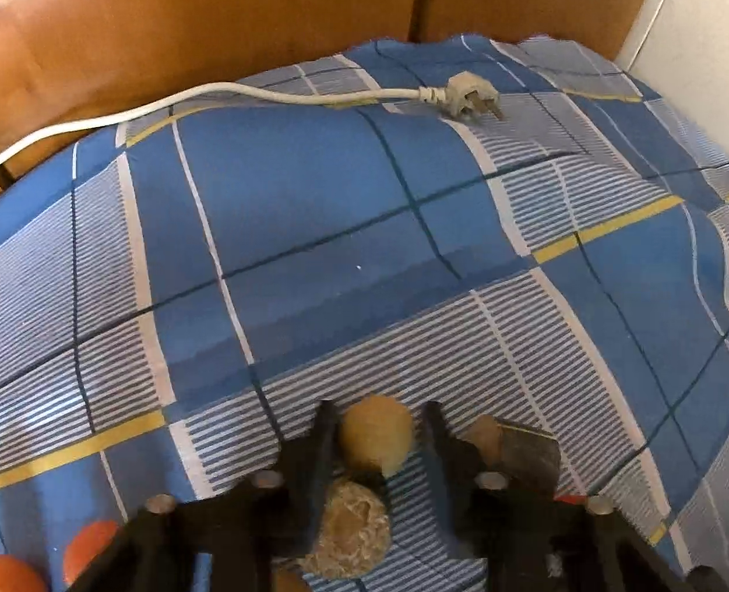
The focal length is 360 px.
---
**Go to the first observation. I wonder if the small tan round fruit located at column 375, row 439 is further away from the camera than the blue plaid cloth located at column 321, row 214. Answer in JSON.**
{"answer": false}

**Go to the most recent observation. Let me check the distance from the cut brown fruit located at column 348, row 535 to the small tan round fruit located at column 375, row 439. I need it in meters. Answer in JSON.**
{"answer_m": 0.031}

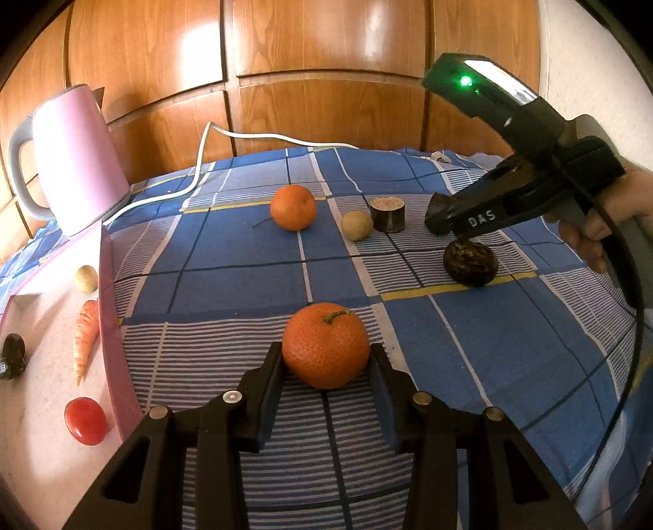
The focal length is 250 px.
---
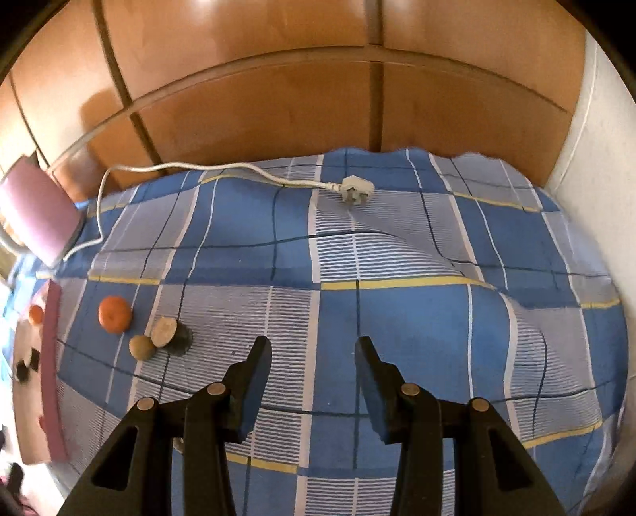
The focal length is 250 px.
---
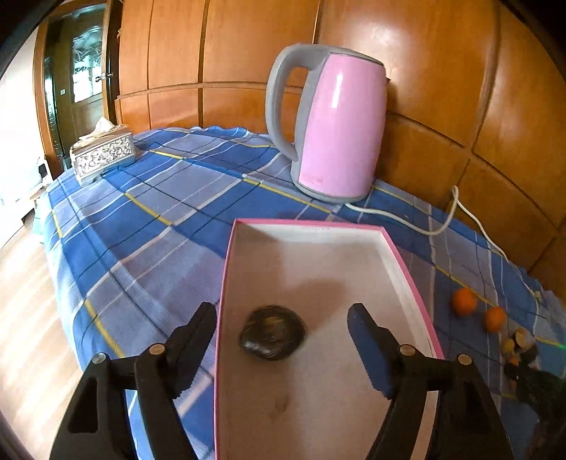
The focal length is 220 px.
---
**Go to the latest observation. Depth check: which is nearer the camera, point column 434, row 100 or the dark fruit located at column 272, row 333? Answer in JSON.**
{"answer": "dark fruit located at column 272, row 333"}

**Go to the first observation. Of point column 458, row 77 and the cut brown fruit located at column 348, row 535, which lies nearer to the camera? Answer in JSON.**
{"answer": "cut brown fruit located at column 348, row 535"}

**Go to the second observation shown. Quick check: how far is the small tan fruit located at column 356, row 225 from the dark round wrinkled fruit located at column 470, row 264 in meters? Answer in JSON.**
{"answer_m": 0.094}

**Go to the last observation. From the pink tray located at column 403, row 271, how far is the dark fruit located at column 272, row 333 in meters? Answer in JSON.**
{"answer_m": 0.157}

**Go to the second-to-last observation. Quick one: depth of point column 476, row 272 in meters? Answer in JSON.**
{"answer_m": 0.206}

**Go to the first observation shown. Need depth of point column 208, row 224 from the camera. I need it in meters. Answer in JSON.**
{"answer_m": 0.157}

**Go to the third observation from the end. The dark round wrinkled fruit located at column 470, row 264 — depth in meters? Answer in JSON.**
{"answer_m": 0.154}

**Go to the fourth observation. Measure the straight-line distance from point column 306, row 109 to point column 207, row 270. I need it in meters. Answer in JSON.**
{"answer_m": 0.252}

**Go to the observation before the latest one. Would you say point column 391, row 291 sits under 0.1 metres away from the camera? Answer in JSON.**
{"answer": false}

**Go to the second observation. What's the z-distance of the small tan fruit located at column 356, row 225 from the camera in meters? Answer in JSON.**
{"answer_m": 0.196}

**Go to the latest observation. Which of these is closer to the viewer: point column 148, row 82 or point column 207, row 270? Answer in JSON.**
{"answer": "point column 207, row 270"}

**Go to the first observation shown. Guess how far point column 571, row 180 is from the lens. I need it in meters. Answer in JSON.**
{"answer_m": 0.161}

